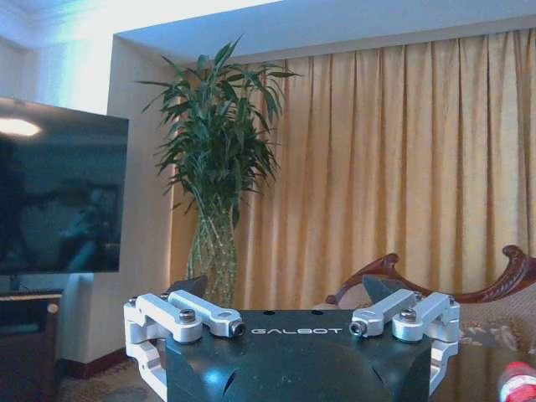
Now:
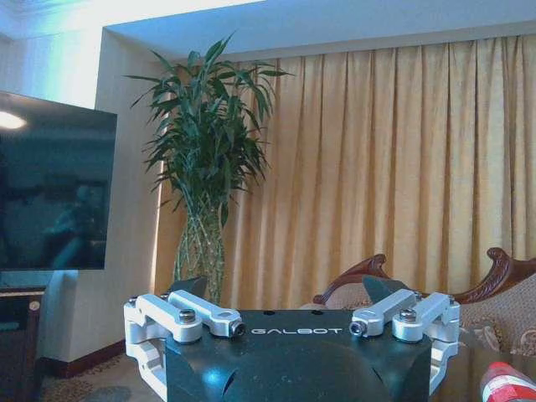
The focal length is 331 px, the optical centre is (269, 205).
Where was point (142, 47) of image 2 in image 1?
[152, 52]
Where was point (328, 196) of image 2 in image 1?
[339, 196]
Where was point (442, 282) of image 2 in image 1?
[457, 281]
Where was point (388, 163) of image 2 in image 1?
[399, 162]
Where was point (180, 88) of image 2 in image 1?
[190, 92]
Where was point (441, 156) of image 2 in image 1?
[453, 153]
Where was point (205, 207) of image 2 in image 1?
[216, 209]
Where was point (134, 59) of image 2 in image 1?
[144, 64]
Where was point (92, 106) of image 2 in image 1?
[104, 112]
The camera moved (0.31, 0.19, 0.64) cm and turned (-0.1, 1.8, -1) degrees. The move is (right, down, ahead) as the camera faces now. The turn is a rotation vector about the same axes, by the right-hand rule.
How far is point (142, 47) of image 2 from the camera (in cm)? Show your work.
In image 1: (152, 52)
Lens distortion: small
Corrected for the turn = (152, 52) rotated by (0.1, -1.8, 1) degrees = (143, 47)
Disparity in x = 143 - 142 = 1 px, too small to triangulate
Estimated depth ≈ 240.8 cm
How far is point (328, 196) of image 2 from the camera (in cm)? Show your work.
In image 1: (339, 196)
Lens distortion: small
Corrected for the turn = (339, 196) rotated by (0.1, -1.8, 1) degrees = (328, 197)
Disparity in y = 197 - 196 = 1 px, too small to triangulate
Estimated depth ≈ 241.9 cm
